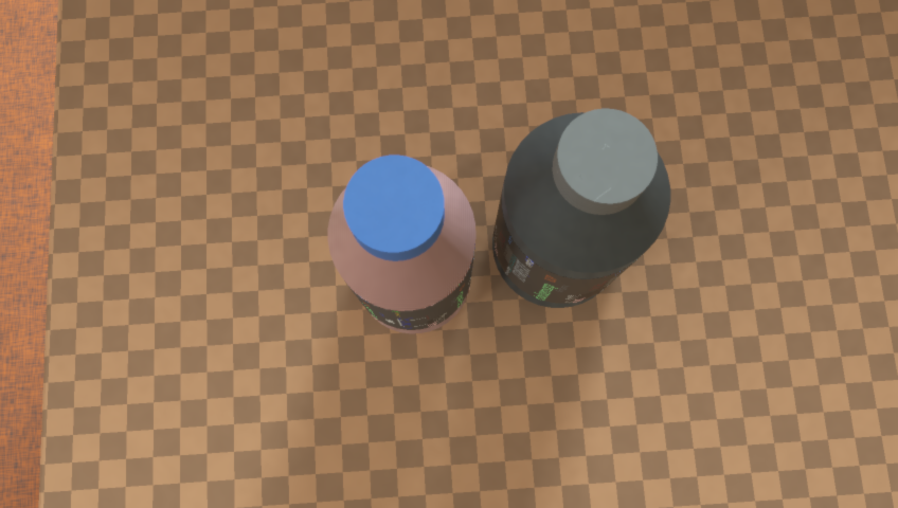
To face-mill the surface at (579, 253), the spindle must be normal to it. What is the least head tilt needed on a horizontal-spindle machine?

About 33°

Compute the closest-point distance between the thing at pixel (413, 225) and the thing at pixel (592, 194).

About 1.1 cm

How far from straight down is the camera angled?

About 12°

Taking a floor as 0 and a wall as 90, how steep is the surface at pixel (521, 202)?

About 57°

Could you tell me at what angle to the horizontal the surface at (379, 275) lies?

About 63°

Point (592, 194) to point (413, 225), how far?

About 5.4 cm

